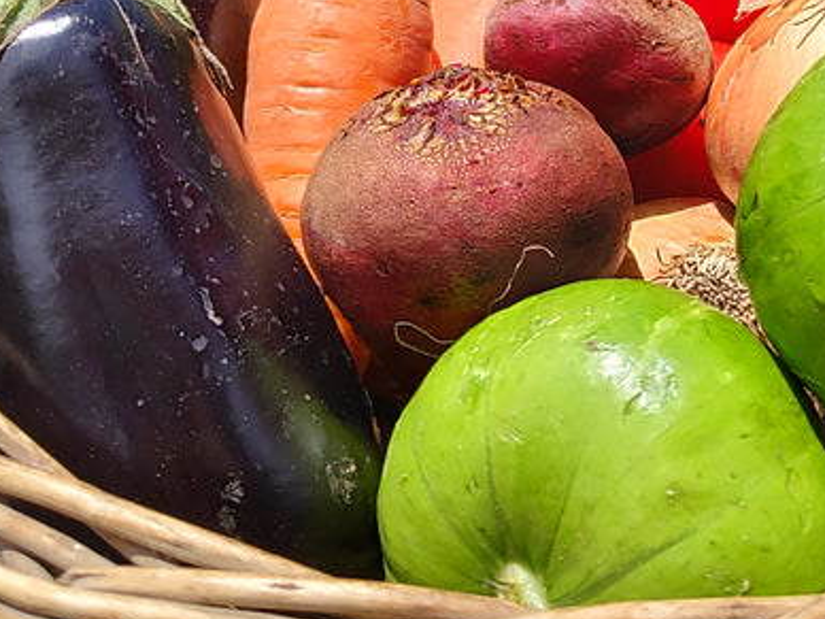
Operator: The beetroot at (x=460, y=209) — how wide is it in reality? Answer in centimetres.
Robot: 7.3 centimeters.
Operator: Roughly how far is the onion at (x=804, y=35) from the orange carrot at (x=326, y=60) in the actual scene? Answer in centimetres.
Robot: 13.0 centimeters.
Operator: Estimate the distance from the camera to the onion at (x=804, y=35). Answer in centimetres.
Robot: 62.9 centimeters.
